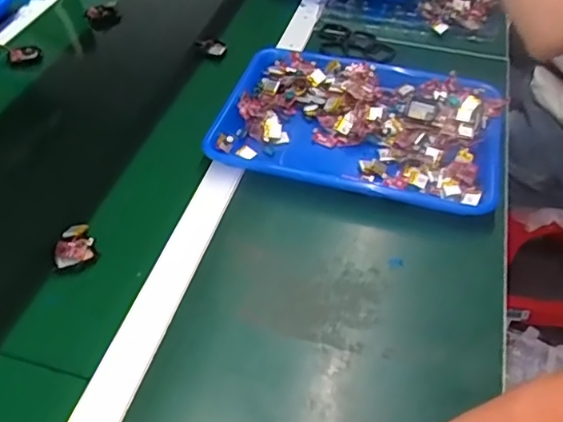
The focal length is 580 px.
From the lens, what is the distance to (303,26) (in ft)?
2.965

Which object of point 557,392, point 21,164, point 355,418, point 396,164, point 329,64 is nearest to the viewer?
point 557,392

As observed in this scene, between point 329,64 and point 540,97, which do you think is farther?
point 540,97

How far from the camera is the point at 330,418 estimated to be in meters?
0.468

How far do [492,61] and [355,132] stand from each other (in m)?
0.292

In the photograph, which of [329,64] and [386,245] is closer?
[386,245]

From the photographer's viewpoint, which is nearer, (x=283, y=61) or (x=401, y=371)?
(x=401, y=371)

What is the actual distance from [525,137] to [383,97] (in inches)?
14.71

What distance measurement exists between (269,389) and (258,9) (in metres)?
0.744

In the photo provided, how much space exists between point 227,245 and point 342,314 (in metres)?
0.129

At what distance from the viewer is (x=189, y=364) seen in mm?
487

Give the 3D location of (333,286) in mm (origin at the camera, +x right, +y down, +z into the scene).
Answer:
(50, 73, 554)

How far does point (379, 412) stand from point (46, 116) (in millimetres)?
1163

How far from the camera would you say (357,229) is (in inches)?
24.44

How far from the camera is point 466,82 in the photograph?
74.8 cm

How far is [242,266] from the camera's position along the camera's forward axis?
54.6 centimetres

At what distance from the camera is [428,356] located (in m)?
0.502

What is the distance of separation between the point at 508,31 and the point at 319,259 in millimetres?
500

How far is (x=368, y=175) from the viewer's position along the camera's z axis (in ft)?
2.151

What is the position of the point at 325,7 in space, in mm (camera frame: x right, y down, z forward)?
(70, -329, 929)

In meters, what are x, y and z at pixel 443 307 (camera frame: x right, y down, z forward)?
(0.150, 0.089, 0.534)

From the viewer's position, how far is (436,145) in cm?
67.3

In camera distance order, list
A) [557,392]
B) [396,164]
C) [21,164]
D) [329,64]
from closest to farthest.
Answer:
1. [557,392]
2. [396,164]
3. [329,64]
4. [21,164]
